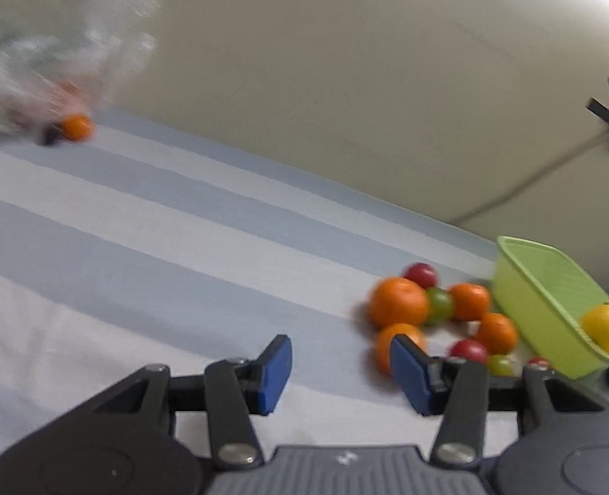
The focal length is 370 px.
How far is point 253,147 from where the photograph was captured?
0.439m

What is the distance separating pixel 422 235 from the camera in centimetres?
41.5

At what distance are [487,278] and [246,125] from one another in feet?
1.093

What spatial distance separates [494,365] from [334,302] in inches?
4.94

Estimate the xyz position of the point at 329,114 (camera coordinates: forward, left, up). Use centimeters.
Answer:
(41.5, -2.7, 15.5)

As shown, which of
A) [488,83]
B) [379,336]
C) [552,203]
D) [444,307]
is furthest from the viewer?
[552,203]

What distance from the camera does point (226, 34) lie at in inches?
14.16

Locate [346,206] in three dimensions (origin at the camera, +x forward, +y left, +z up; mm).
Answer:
(406, -45, 45)

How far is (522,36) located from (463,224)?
0.276m

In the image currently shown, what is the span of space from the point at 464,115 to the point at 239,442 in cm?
44.5

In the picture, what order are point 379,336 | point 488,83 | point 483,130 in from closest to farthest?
1. point 379,336
2. point 488,83
3. point 483,130

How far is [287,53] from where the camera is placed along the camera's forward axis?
0.374 meters

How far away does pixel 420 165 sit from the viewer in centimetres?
44.8

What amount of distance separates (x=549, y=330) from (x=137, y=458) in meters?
0.321

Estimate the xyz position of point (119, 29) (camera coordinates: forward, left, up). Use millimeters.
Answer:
(316, 208, 234)

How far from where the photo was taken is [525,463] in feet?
0.160

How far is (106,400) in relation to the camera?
0.075 metres

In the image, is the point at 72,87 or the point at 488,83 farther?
the point at 488,83

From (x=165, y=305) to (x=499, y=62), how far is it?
43.0 centimetres

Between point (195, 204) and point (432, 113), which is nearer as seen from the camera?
point (195, 204)

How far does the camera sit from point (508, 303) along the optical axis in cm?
31.4

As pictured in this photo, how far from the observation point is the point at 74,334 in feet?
0.568

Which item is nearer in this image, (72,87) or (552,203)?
(72,87)
